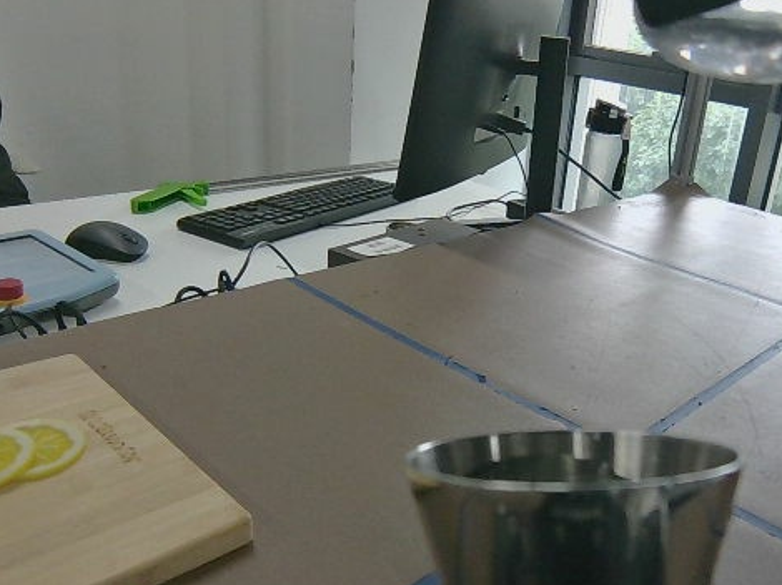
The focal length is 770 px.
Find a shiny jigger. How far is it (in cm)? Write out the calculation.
Pixel: (574, 540)
Endpoints: (441, 571), (711, 571)
Size in the image = 711 - 441 = 270 px
Physical size ≈ 3.5 cm
Depth = focal length × physical size / size in the image = 770 × 3.5 / 270 = 10.0 cm
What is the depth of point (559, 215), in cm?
109.3
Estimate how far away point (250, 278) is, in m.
1.028
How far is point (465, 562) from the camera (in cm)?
9.7
